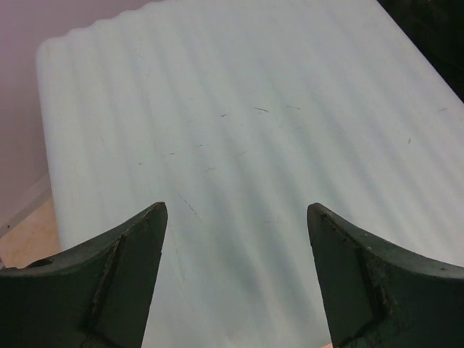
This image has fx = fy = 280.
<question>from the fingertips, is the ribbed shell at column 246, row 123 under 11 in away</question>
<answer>Yes.</answer>
